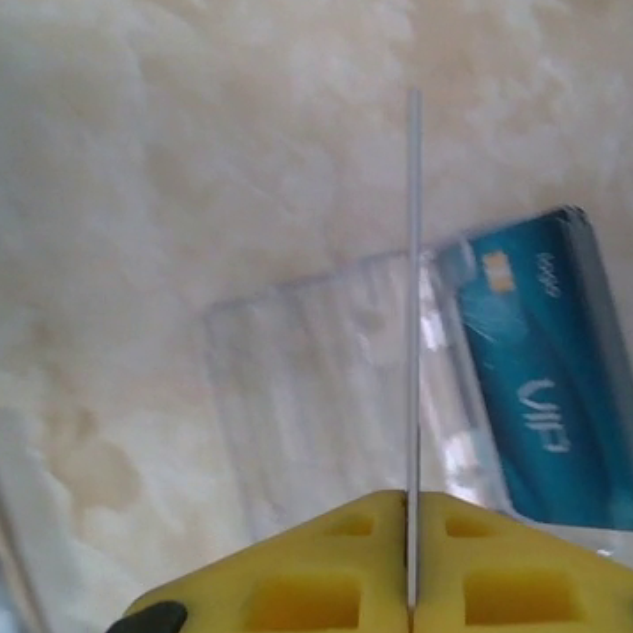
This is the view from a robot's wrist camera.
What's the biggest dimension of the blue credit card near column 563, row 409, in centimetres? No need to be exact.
Around 9 cm
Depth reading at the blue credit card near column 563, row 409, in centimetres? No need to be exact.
Around 19 cm
